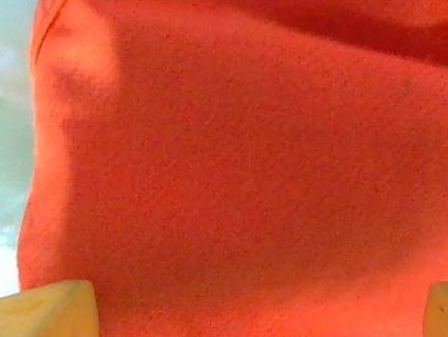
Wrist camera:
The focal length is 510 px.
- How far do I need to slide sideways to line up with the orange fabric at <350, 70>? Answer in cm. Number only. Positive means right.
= 1.9
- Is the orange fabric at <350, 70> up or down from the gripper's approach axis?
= up
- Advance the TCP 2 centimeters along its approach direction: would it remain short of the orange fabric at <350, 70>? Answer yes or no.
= Yes.
